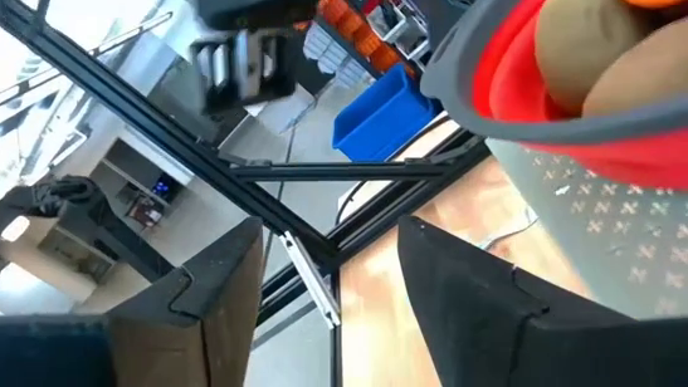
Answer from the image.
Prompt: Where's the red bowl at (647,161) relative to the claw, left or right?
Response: Right.

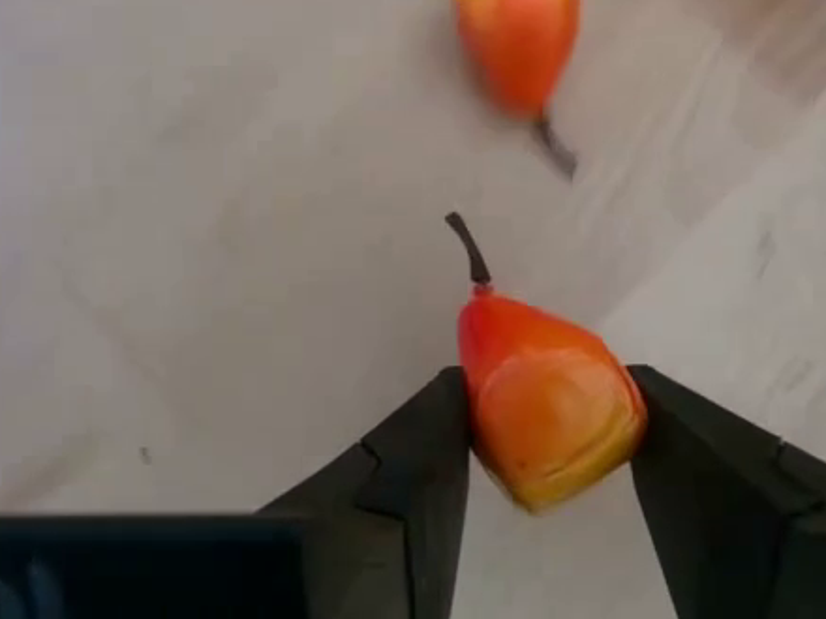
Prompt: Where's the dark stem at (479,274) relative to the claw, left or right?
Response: Left.

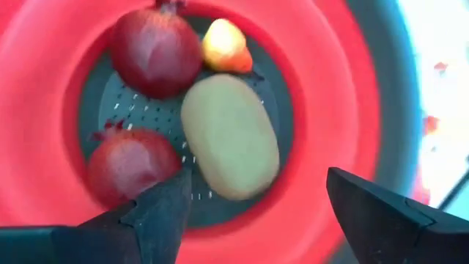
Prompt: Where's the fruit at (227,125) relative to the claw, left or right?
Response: Left.

